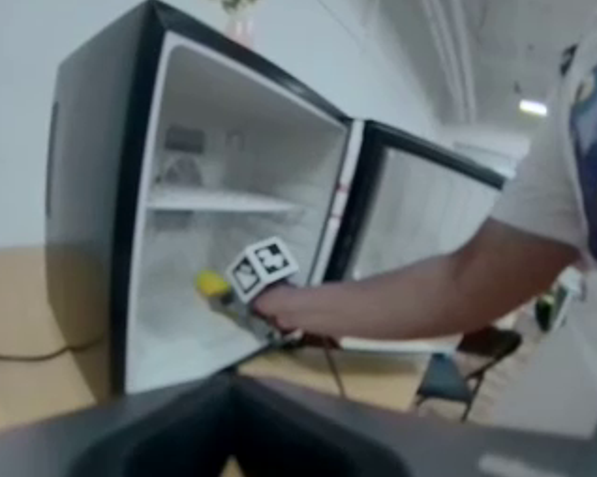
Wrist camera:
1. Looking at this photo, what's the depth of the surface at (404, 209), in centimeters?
Roughly 54.1 cm from the viewpoint.
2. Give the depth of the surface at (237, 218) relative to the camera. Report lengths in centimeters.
62.8 cm from the camera.
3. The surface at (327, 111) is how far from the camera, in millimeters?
That's 428 mm.
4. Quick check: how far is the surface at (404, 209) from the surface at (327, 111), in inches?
Best guess: 9.3 in.
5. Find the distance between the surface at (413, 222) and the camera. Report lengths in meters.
The depth is 0.556 m.
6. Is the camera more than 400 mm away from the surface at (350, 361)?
yes
